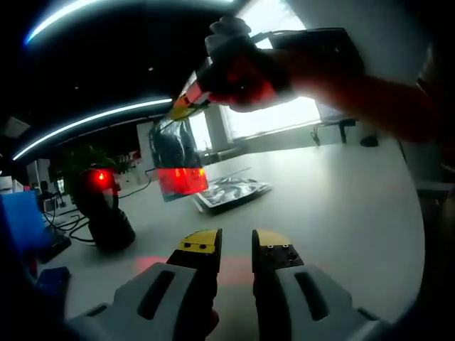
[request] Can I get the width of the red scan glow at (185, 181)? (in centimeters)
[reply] 4.5 cm
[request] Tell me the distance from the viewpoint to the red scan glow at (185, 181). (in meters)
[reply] 0.247 m
